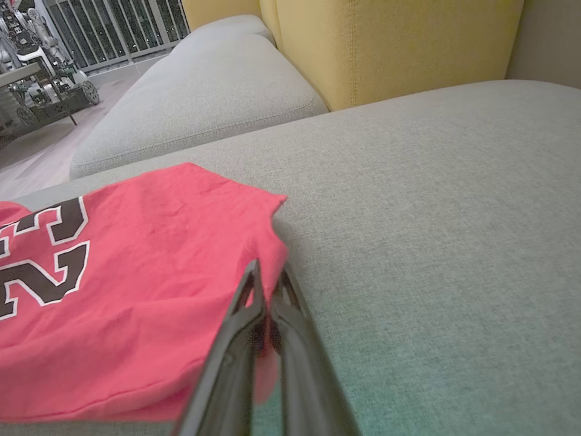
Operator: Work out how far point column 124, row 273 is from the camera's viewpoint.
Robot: approximately 6.5 inches
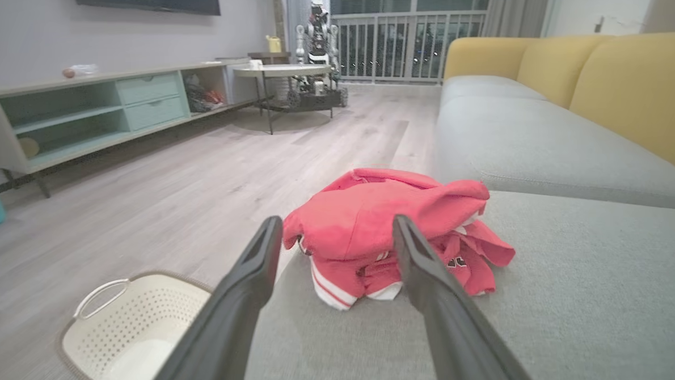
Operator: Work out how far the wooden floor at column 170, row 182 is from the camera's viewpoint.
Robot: approximately 56.3 inches
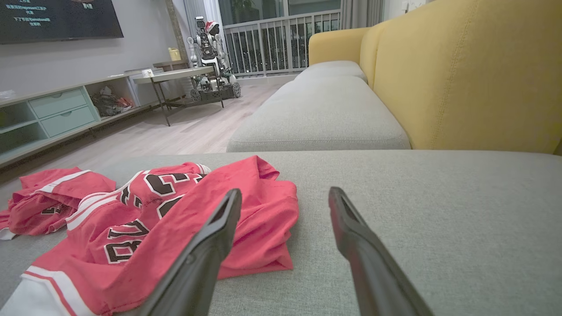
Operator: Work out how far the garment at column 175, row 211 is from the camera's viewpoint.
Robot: approximately 9.4 inches
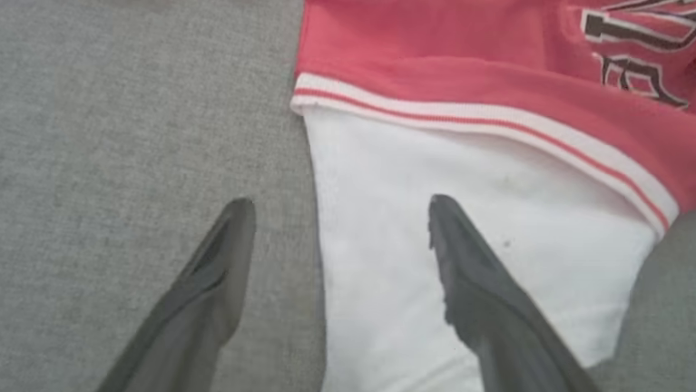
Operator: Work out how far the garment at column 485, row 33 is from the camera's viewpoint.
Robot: approximately 7.0 inches
